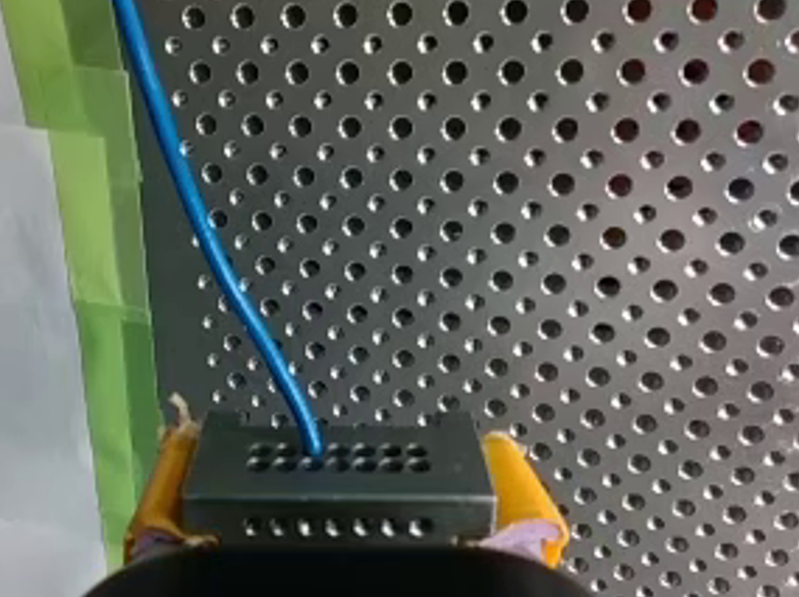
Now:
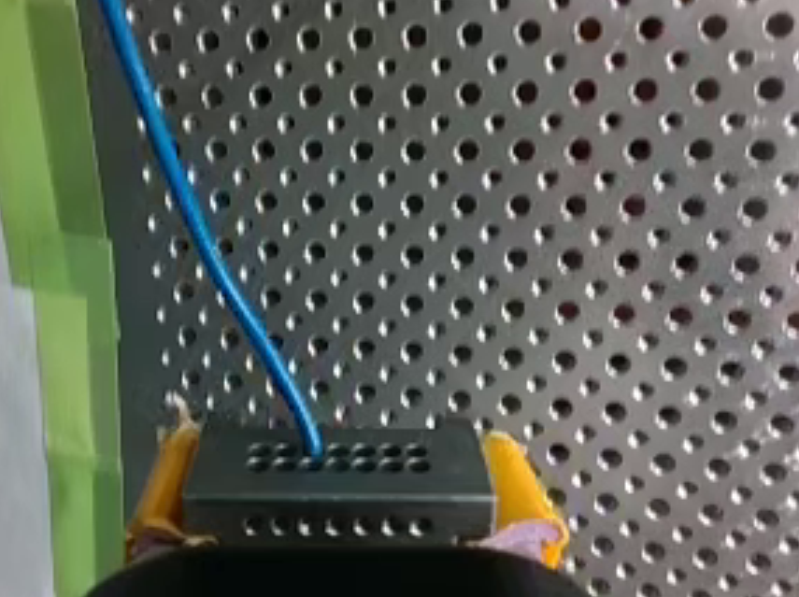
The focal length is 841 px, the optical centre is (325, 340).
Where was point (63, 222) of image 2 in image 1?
[75, 53]
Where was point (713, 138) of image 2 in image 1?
out of view
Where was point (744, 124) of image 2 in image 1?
out of view
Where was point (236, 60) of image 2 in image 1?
out of view
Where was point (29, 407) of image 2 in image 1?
[52, 255]
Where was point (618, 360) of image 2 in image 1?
[677, 195]
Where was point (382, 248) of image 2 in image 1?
[423, 73]
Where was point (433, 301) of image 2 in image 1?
[477, 133]
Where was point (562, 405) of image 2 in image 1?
[612, 245]
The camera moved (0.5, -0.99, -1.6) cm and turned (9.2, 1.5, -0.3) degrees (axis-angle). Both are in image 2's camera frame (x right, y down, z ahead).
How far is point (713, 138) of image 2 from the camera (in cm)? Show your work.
Same point in image 1: out of view, so can't triangulate
Depth ≈ 29.4 cm
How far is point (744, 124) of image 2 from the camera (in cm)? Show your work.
Same point in image 1: out of view, so can't triangulate
Depth ≈ 29.1 cm
